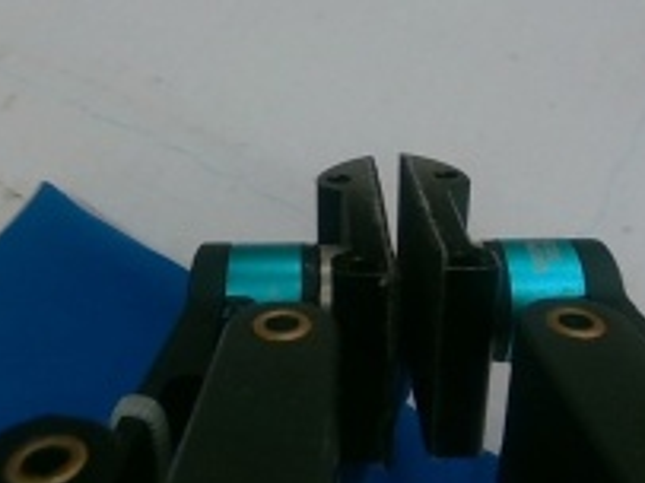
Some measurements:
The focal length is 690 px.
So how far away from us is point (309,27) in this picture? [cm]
24.3 centimeters
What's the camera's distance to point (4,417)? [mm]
178 millimeters
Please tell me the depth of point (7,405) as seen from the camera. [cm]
18.0 centimeters
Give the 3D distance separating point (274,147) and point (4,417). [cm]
10.7 centimeters
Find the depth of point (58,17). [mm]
271 millimeters
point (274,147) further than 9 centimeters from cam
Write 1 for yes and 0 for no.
1
